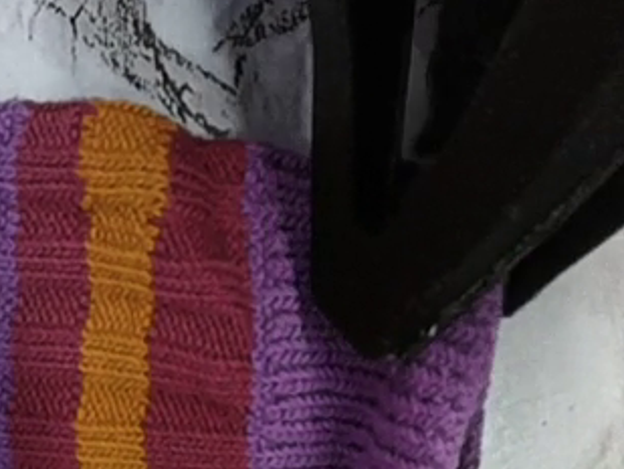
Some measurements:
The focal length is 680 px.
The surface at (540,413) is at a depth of 10.8 centimetres.
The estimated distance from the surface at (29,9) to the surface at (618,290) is 10.7 centimetres.
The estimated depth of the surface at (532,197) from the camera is 6.0 centimetres.
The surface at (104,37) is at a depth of 9.5 centimetres.
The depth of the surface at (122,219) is 8.9 centimetres.
